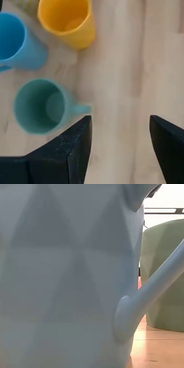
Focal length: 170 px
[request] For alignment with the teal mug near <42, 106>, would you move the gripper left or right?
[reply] Left
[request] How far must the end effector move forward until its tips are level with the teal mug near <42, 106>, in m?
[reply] 0.196 m
